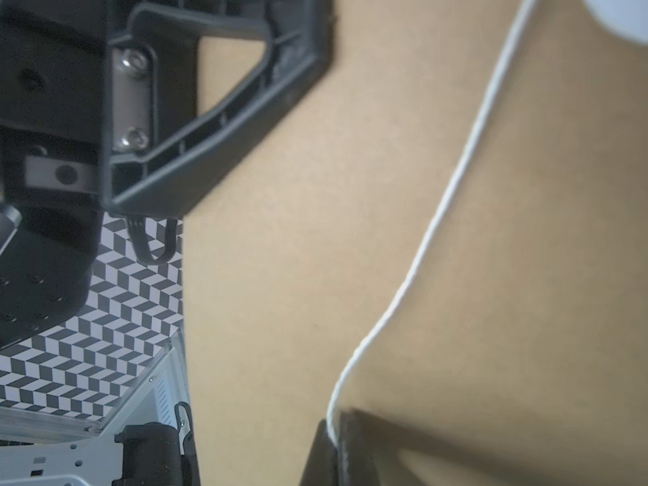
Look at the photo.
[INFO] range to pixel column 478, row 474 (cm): 8.1
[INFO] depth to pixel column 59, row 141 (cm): 9.9
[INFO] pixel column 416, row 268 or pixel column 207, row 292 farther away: pixel column 207, row 292
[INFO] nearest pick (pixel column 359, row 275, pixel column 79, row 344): pixel column 359, row 275
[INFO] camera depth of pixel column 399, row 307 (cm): 7.6
